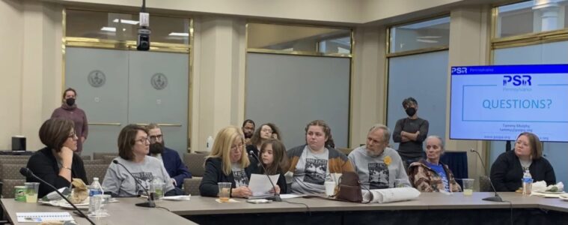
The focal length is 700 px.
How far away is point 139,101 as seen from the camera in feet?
36.3

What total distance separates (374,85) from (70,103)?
503 centimetres

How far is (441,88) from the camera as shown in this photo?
10359 millimetres

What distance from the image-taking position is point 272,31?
1158 centimetres

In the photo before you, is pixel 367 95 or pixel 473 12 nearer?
pixel 473 12

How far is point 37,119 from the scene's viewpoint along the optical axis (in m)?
10.4

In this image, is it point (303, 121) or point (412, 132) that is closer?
point (412, 132)

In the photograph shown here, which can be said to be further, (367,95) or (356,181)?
(367,95)

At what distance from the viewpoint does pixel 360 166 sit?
579 cm

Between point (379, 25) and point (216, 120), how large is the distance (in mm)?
3199

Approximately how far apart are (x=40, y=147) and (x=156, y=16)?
2.69 meters

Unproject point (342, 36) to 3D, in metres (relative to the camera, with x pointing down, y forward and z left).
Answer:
(-1.31, 12.04, -1.01)

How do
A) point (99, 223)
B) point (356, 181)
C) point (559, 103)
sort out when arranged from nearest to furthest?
point (99, 223)
point (356, 181)
point (559, 103)

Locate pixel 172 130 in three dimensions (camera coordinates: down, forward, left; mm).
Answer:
(284, 11281, 1802)

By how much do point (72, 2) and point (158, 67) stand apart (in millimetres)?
1675

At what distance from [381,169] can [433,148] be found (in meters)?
0.56

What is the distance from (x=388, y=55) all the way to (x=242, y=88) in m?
2.51

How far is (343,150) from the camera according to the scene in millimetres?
10305

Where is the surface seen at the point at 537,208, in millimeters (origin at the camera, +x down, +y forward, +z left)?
(718, 5215, -1895)

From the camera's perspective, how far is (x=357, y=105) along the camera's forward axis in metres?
12.1

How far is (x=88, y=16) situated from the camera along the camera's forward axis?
10688 mm

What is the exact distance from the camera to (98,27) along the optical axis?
35.2 feet

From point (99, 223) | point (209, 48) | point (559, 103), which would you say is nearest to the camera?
point (99, 223)
